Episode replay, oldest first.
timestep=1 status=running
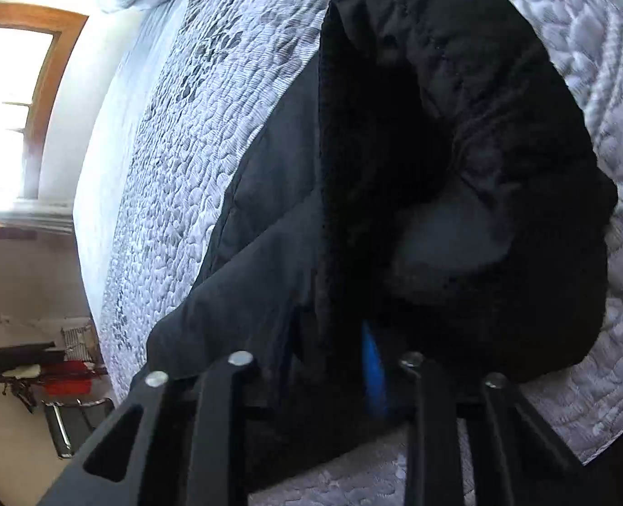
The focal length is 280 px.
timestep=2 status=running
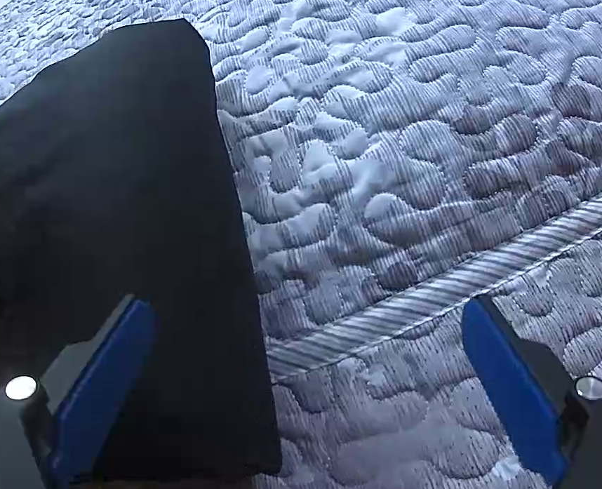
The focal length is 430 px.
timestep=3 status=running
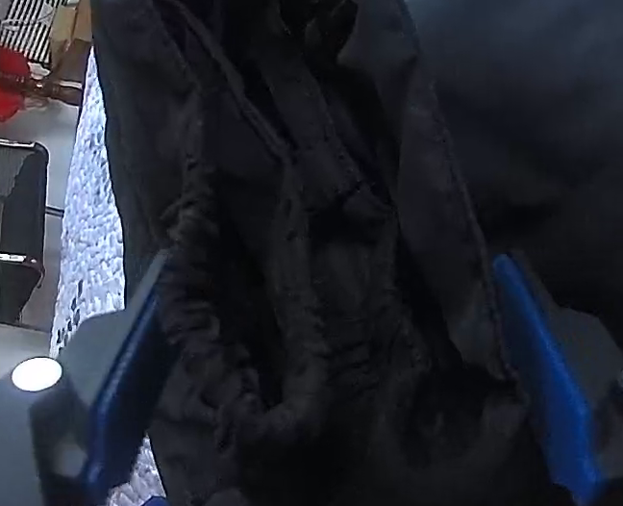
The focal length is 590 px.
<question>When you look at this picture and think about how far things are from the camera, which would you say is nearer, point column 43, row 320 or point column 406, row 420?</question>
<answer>point column 406, row 420</answer>
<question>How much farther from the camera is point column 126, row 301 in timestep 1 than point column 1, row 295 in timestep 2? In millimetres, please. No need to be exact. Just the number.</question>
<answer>348</answer>
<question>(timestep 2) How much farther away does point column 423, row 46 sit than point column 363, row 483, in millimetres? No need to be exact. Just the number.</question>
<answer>51</answer>
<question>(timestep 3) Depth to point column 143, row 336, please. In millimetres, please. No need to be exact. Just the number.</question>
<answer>94</answer>
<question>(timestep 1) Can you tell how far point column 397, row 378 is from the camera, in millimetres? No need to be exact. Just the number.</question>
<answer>67</answer>
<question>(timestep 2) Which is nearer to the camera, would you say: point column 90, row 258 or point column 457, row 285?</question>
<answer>point column 90, row 258</answer>
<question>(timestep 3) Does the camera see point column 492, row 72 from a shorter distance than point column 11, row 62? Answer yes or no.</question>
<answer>Yes.</answer>
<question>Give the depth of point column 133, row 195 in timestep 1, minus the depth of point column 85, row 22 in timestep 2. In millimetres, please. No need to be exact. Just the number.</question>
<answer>133</answer>
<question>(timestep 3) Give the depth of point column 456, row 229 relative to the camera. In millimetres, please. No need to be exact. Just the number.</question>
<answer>101</answer>
